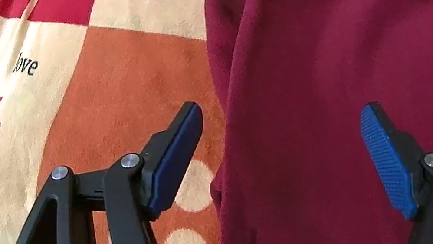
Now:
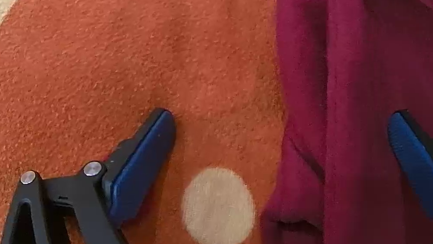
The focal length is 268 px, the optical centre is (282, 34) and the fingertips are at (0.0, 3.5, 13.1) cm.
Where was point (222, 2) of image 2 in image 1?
[184, 55]
